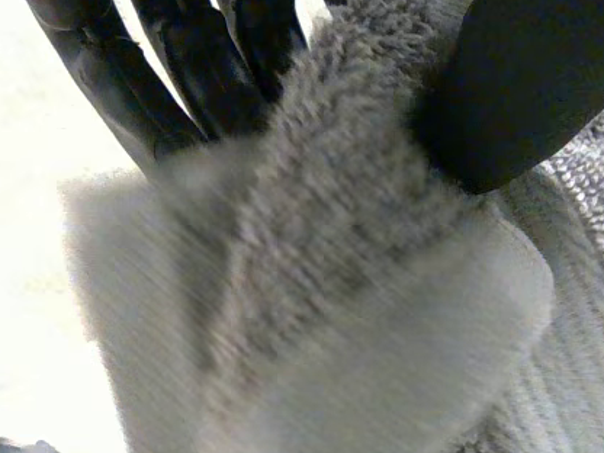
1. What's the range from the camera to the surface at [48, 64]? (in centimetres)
Maybe 55.4 cm.
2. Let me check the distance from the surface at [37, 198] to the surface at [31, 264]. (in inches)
Roughly 2.8 in.
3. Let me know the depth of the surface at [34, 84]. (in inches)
The camera is 21.8 in from the surface at [34, 84].
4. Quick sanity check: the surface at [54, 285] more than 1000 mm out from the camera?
No.
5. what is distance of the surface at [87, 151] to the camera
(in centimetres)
Around 58.6 cm.
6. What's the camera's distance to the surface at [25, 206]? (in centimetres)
58.0 cm.
